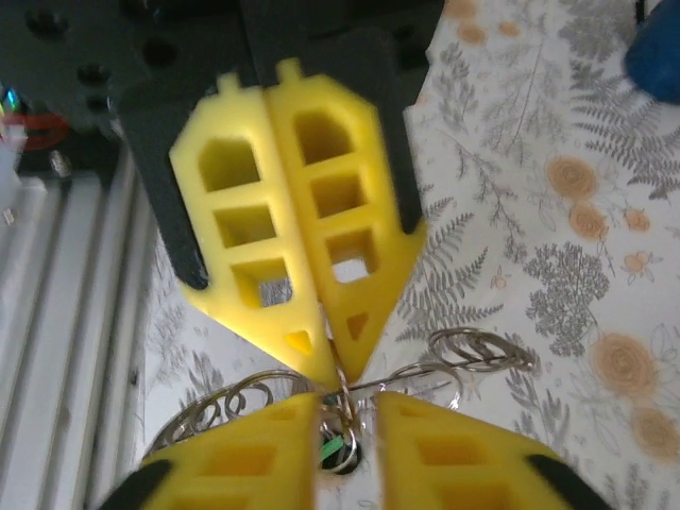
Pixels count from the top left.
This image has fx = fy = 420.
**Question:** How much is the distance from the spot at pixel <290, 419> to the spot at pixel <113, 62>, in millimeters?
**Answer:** 79

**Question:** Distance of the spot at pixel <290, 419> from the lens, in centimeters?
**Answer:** 7.8

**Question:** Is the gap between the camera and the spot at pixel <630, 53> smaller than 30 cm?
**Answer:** Nope

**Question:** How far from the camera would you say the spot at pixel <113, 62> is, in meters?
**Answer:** 0.083

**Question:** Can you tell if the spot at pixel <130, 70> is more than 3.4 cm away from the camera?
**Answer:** Yep

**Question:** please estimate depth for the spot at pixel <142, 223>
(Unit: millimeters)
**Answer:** 305

